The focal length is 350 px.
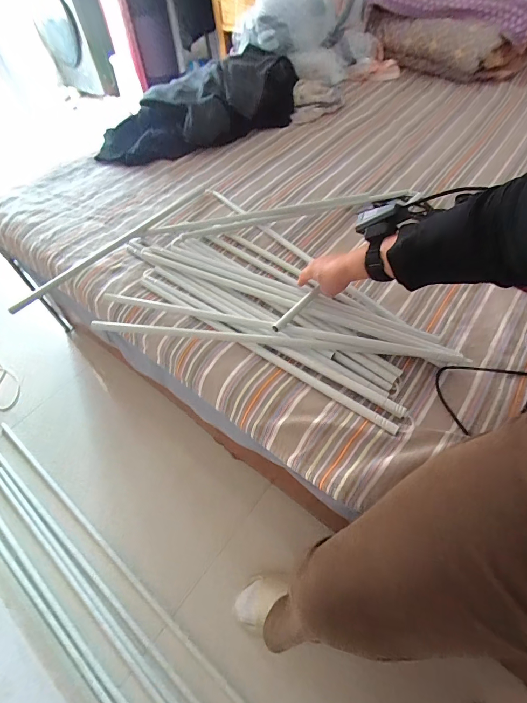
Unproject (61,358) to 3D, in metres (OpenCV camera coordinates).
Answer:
(-0.793, 0.026, 1.385)

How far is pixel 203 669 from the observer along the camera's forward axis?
764 millimetres

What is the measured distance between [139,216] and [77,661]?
1.061m

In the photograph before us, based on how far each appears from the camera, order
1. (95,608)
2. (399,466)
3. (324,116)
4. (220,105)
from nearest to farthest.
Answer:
(399,466), (95,608), (220,105), (324,116)

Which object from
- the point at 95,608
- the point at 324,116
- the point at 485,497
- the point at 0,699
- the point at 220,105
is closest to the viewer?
the point at 485,497

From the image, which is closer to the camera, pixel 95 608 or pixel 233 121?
pixel 95 608

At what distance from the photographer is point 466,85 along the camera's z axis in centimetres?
124.2

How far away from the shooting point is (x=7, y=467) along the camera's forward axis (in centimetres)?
108.9

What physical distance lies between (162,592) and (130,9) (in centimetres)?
288.2

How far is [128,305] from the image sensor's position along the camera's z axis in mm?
713

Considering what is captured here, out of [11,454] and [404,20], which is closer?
[11,454]

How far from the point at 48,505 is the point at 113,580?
0.306 m

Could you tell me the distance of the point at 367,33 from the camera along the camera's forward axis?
1.295 m

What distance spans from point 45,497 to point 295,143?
4.261 feet

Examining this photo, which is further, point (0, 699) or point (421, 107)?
point (421, 107)

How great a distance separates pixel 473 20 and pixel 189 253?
1352 mm

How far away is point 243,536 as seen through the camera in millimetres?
929

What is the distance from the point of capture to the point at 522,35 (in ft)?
4.034

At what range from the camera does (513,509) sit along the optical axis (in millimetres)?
353

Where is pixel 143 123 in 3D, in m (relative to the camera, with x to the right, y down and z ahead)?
(-0.385, -0.731, 1.131)

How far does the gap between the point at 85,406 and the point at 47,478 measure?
243mm

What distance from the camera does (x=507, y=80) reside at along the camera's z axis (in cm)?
123.8

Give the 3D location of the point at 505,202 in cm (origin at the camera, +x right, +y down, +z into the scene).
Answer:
(23.8, -14.6, 34.7)
